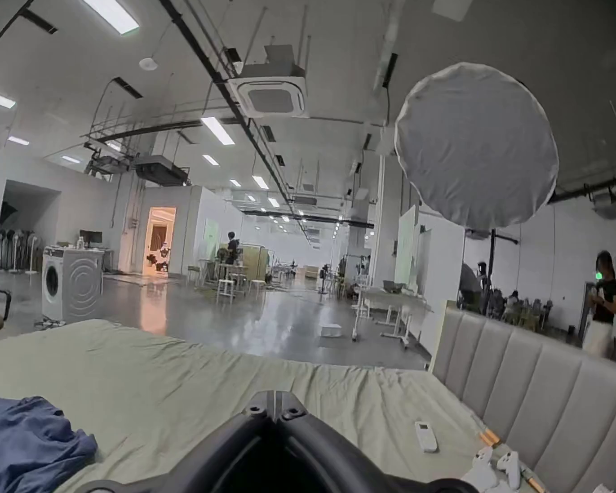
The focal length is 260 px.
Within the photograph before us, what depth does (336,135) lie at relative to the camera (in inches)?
290.29

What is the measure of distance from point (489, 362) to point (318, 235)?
24.424 feet

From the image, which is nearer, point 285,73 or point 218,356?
point 218,356

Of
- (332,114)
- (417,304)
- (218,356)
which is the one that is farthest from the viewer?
(332,114)

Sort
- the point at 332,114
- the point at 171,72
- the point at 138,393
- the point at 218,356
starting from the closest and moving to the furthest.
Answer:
the point at 138,393 < the point at 218,356 < the point at 171,72 < the point at 332,114

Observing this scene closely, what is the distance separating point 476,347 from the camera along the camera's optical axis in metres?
0.81

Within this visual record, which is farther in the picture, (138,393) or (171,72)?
(171,72)

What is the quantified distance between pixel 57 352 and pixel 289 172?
8.85 metres

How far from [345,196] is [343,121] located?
102.80 inches

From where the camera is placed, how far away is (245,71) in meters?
2.97

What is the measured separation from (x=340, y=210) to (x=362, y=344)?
5.84m

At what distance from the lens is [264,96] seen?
328.6 centimetres

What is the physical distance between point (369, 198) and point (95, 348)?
26.533 ft

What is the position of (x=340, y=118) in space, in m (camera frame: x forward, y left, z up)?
(6.630, -0.977, 3.585)

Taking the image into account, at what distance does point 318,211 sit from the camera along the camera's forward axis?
848.5 cm

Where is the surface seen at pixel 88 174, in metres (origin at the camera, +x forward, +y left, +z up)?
(5.886, 6.765, 2.639)

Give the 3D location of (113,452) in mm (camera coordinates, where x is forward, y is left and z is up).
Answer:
(307, 412, -432)

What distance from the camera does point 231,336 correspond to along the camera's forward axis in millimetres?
2892

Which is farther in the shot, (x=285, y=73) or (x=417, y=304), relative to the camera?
(x=417, y=304)

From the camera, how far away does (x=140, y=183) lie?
711.9 centimetres

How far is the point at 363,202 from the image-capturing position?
27.085 ft

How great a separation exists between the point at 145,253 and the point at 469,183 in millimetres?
8330

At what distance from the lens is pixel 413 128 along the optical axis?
3.779 ft
